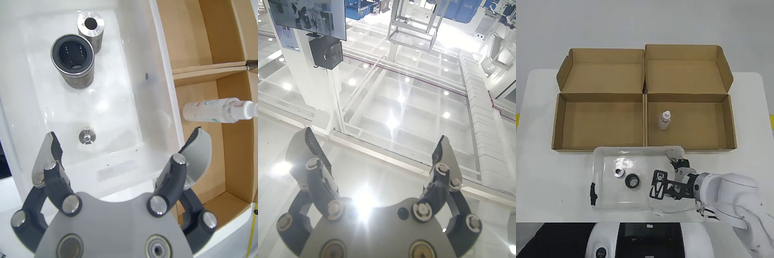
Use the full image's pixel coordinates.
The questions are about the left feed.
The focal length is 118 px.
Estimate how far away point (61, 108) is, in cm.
20.4
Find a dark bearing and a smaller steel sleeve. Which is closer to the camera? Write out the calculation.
Dark bearing: at (73, 63), depth ~ 19.6 cm
Smaller steel sleeve: at (91, 29), depth ~ 16.5 cm
Compare the depths: 16.5 < 19.6
Closer: smaller steel sleeve
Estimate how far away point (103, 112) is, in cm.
22.1
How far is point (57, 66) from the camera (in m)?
0.137
